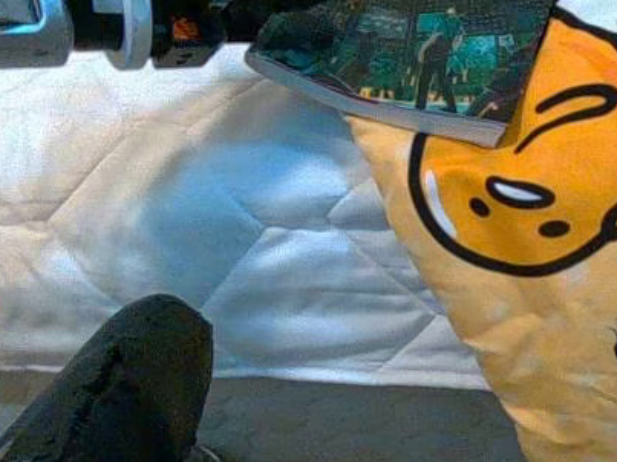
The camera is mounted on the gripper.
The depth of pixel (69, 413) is 69 millimeters.
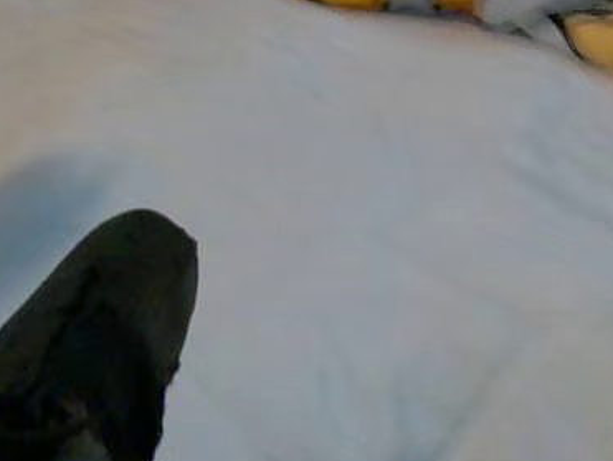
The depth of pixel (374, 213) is 344 millimeters.
